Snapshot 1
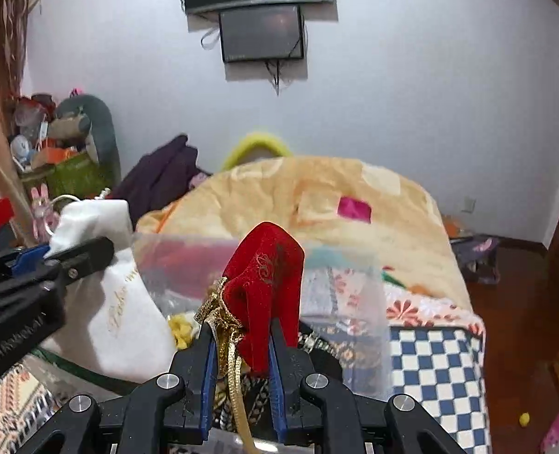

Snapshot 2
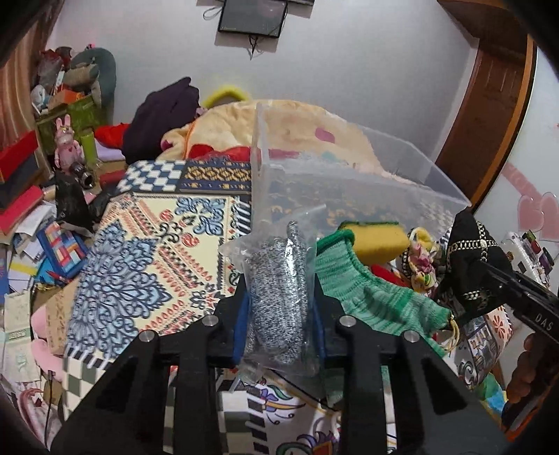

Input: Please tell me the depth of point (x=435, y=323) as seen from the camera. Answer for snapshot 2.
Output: 7.9 centimeters.
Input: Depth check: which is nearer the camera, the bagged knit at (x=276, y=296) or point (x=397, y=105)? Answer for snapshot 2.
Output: The bagged knit at (x=276, y=296).
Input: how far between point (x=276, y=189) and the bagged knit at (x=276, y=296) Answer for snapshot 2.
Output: 7.8 centimeters.
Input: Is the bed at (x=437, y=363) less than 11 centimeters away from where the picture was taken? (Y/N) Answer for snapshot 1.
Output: N.
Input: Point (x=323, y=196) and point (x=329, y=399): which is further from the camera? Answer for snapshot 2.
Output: Point (x=323, y=196).
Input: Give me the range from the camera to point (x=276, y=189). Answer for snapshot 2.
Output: 14.7 centimeters.
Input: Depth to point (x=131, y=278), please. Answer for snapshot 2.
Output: 13.4 centimeters.
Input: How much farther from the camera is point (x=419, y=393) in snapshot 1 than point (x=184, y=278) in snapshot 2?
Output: 3.2 centimeters.
